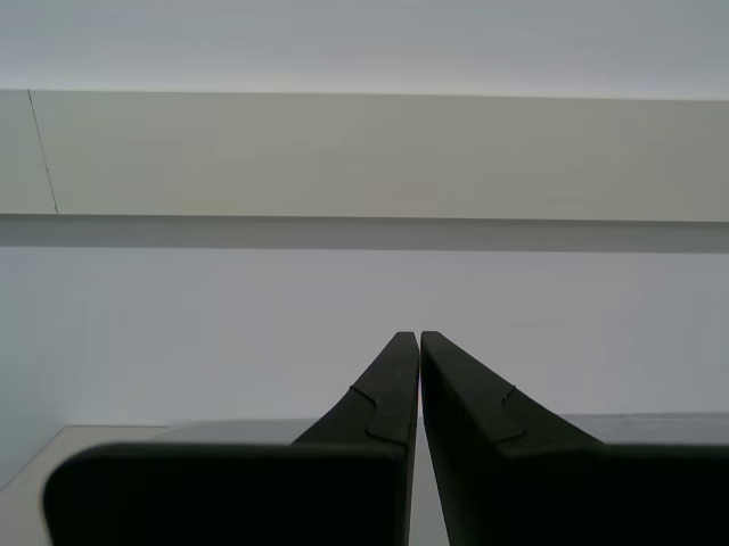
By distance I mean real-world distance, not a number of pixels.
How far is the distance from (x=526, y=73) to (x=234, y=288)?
357 millimetres

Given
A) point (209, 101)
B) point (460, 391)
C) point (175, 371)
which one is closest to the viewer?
point (460, 391)

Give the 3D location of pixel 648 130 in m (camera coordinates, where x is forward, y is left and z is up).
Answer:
(0.386, -0.240, 0.128)

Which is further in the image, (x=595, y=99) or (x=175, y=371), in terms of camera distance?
(x=175, y=371)

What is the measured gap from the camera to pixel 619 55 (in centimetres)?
39.5

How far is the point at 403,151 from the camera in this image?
0.39m

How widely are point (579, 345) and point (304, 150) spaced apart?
36.7 centimetres

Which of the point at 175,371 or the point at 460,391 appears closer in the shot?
the point at 460,391

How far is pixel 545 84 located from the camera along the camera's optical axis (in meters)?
0.40

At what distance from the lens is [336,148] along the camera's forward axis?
0.39m

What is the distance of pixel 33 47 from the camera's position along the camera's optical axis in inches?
15.29

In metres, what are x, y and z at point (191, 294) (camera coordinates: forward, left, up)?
(0.482, 0.196, -0.018)

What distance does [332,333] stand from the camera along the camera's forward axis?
499mm

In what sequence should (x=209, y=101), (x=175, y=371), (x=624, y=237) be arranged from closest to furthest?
1. (x=209, y=101)
2. (x=624, y=237)
3. (x=175, y=371)

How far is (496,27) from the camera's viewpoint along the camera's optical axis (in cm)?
38.7

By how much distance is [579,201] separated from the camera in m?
0.41

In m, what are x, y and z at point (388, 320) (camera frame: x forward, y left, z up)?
(0.494, -0.017, -0.047)

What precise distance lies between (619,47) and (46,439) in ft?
2.52

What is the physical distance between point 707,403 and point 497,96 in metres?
0.46

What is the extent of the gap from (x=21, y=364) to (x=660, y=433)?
2.414 feet

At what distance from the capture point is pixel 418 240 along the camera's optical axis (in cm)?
46.3

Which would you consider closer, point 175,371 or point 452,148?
point 452,148

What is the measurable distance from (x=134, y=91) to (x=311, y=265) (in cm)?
22.1
